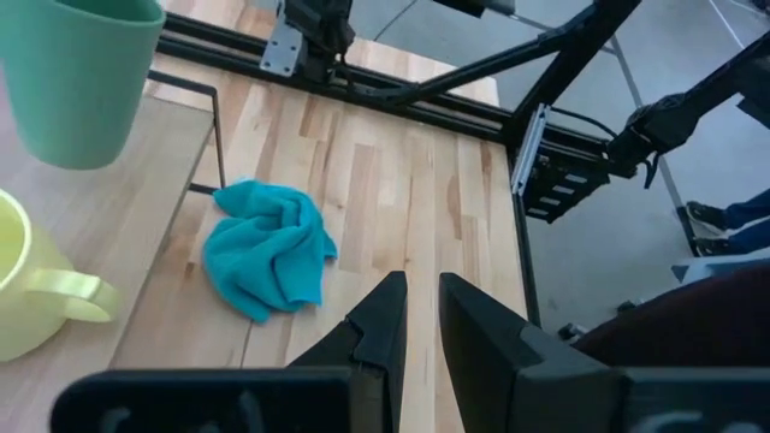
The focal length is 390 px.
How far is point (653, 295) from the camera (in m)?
1.826
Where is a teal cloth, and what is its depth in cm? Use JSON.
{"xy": [268, 247], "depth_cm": 42.4}
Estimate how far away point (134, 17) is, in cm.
25.6
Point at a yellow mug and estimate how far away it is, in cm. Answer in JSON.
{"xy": [49, 294], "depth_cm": 20.6}
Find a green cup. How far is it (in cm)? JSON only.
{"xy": [76, 53], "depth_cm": 22.2}
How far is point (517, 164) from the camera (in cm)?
67.0
